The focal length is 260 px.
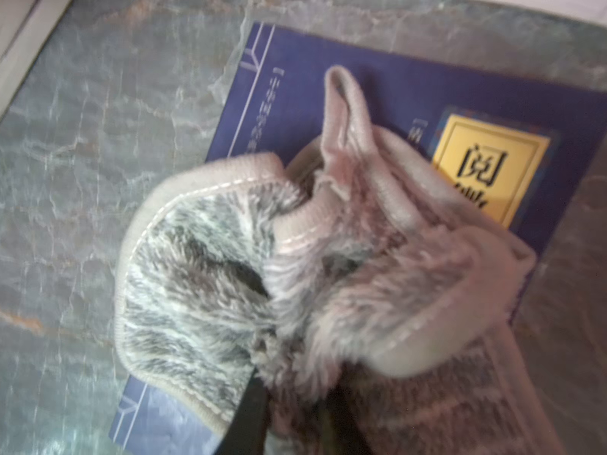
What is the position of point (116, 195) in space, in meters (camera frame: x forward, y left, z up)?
(0.133, 0.101, 0.016)

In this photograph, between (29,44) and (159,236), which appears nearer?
(159,236)

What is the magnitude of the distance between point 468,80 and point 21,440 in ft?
0.913

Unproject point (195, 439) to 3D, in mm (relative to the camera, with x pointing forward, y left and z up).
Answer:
(119, 51, -93)

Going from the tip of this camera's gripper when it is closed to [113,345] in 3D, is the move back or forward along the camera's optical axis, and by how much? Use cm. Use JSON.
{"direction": "forward", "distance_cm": 3.4}

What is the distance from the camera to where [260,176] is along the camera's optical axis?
74 mm

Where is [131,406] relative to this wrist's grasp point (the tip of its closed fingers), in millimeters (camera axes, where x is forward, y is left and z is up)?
(30, 83, -35)

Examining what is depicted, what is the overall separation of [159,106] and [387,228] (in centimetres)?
12.9

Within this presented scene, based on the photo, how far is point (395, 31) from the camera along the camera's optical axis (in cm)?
11.3

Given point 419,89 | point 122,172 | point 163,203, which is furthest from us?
point 122,172

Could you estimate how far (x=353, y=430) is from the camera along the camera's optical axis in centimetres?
6.2

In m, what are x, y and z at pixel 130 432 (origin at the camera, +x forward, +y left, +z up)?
(0.125, 0.087, -0.095)

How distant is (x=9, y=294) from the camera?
5.59 inches

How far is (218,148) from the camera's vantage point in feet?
0.394

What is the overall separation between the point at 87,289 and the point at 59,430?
71 mm

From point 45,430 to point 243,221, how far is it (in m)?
0.169

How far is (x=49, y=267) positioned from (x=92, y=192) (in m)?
0.048

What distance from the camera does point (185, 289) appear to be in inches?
3.51

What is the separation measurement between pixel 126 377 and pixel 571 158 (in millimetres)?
213

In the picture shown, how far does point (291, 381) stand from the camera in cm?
7.4

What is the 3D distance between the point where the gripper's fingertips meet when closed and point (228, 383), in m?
0.028

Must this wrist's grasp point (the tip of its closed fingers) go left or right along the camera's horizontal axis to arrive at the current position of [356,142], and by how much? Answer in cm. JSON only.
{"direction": "right", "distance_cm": 2.1}

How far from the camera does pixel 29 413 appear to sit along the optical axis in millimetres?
136

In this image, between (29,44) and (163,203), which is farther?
(29,44)

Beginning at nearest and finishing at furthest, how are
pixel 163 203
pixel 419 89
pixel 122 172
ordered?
pixel 163 203, pixel 419 89, pixel 122 172

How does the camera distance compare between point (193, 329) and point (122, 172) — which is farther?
point (122, 172)

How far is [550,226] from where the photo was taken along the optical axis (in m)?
0.099
